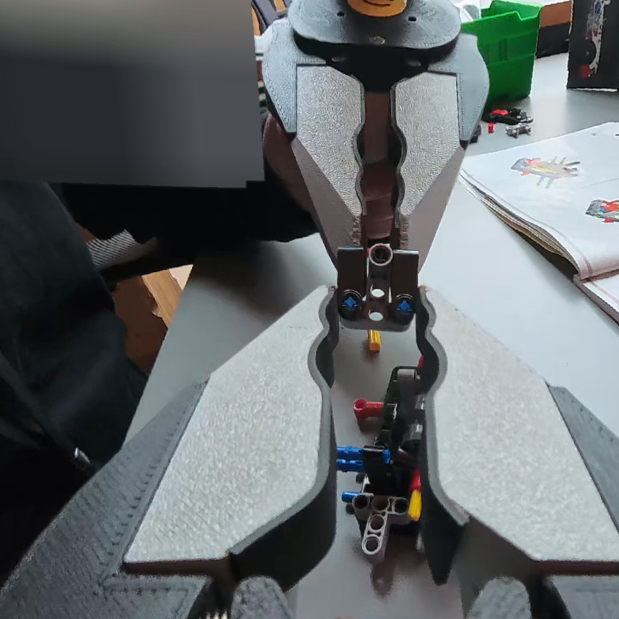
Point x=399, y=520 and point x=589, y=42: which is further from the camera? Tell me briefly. It would be point x=589, y=42.
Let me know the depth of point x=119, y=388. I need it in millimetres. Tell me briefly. Somewhere near 343 millimetres.
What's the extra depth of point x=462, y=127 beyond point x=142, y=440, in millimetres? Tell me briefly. Around 88 millimetres, I think.
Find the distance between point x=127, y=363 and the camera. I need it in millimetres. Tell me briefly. Estimated at 376 millimetres.
